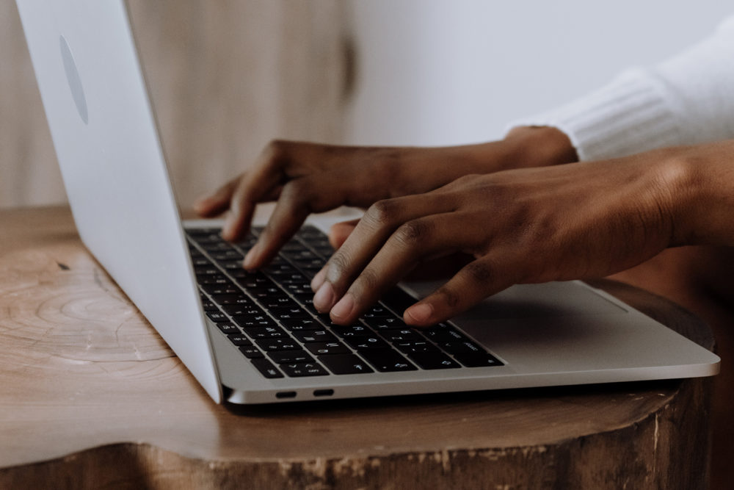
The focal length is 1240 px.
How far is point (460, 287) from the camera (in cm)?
58.4
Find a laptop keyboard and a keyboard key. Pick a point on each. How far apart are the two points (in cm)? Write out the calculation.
Laptop keyboard: pixel (307, 331), depth ≈ 58.9 cm
Keyboard key: pixel (387, 360), depth ≈ 55.2 cm
Gap across the image ≈ 3.8 cm
Depth gap = 58.9 − 55.2 = 3.7 cm
Distance = √(gap across the image² + depth gap²) = √(3.8² + 3.7²) = 5.3 cm
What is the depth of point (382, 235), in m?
0.613
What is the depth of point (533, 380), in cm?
54.3
